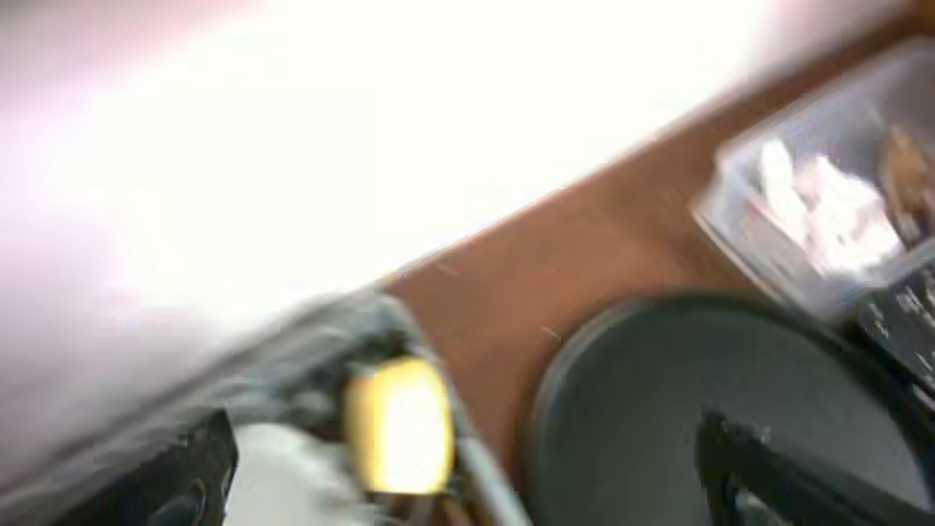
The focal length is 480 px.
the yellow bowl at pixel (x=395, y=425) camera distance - 14.2 inches.
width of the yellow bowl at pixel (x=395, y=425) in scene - 3.7 inches.
